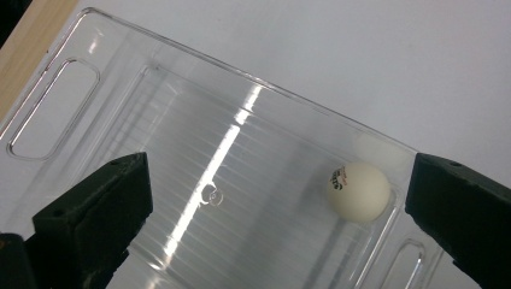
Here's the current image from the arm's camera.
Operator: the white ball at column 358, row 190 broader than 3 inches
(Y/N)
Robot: N.
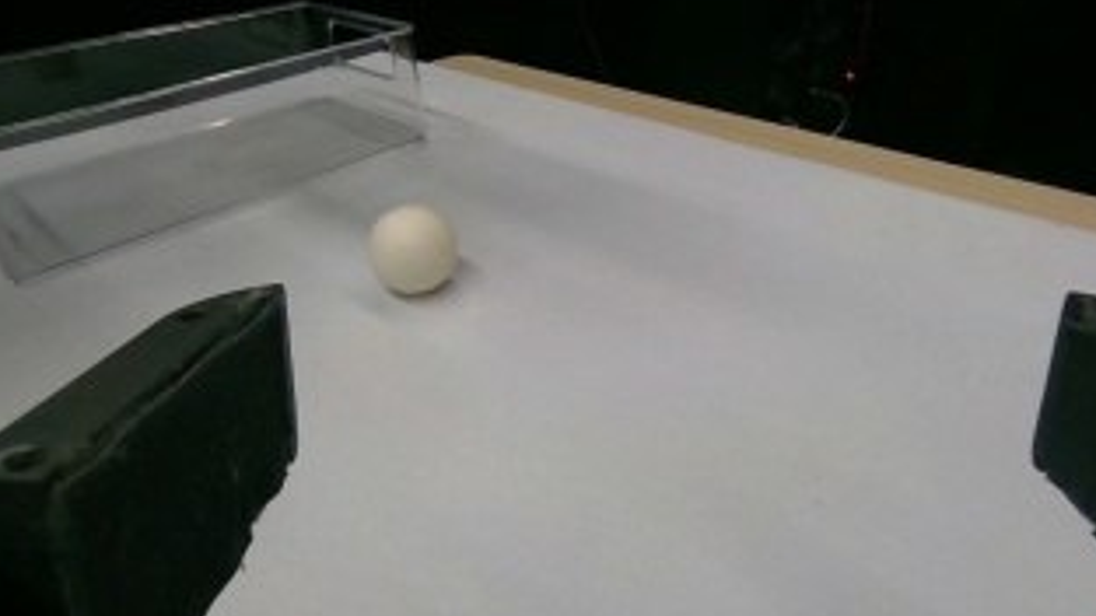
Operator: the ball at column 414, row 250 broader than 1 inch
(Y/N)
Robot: Y.
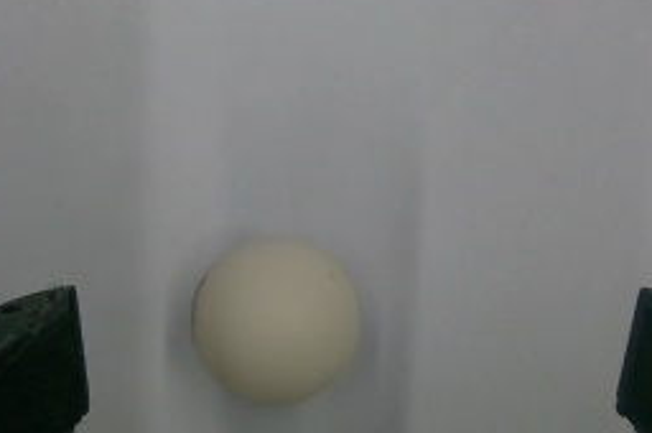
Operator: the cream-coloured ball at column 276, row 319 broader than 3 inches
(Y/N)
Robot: N.
